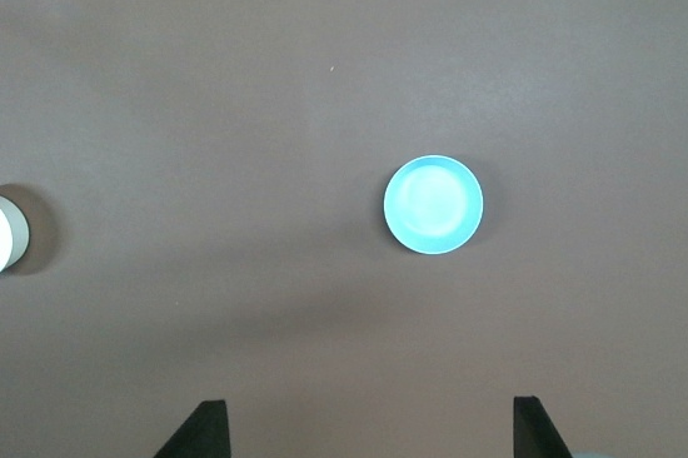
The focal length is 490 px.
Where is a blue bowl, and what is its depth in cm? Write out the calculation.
Position in the image: (432, 199)
Endpoints: (384, 204), (482, 204)
Size in pixels = 482 - 384 = 98 px
Actual size ~ 12.3 cm
Depth = focal length * actual size / size in pixels = 490 * 12.3 / 98 = 61.5 cm
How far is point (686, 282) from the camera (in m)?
0.65
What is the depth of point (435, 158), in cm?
59.9
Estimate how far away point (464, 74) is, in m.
0.61
